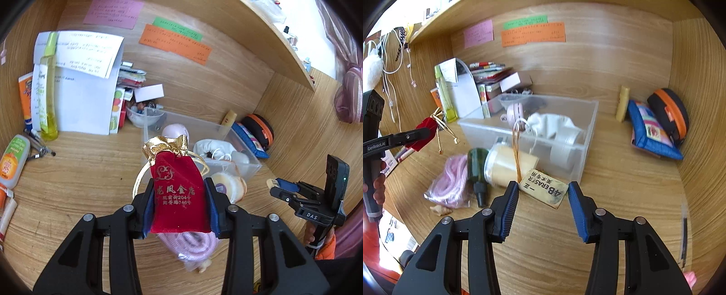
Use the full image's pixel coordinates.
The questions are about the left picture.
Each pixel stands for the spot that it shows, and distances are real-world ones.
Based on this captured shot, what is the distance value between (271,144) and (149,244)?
1.742ft

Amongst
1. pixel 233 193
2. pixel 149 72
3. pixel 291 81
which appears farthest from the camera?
pixel 291 81

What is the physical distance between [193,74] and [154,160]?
358 mm

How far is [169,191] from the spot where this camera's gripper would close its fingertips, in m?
0.037

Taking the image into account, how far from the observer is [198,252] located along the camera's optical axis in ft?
0.447

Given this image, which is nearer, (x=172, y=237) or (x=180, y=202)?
(x=180, y=202)

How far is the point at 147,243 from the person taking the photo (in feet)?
0.492

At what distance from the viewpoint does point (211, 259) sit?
0.504 feet

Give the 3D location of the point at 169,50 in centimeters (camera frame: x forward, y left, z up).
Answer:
(32.0, 3.2, 26.6)

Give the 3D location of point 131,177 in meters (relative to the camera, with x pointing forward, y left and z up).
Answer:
(0.231, 0.087, -0.055)

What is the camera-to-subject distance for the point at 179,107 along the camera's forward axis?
0.448m

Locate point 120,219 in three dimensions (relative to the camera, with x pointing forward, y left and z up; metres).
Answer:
(0.065, 0.034, -0.041)

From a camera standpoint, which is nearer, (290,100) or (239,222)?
(239,222)

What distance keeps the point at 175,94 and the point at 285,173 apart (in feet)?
1.580

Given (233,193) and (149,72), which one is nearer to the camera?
(233,193)

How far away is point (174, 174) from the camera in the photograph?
0.103 meters

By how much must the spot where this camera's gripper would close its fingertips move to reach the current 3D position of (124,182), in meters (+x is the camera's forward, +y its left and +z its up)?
(0.086, 0.096, -0.026)

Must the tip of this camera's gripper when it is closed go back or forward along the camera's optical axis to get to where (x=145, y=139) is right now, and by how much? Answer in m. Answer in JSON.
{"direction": "forward", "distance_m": 0.078}

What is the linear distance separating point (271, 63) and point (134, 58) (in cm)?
46.2

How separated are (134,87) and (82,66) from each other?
0.129 meters

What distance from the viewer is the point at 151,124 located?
337 millimetres

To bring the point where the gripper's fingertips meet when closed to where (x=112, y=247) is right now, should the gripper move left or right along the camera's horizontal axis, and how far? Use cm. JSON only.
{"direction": "left", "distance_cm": 3.1}

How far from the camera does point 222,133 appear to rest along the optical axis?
0.403m

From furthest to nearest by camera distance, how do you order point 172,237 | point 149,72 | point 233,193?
1. point 149,72
2. point 233,193
3. point 172,237

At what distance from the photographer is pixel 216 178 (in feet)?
0.795

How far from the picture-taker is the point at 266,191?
1.135ft

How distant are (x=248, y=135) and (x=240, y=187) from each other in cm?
29.3
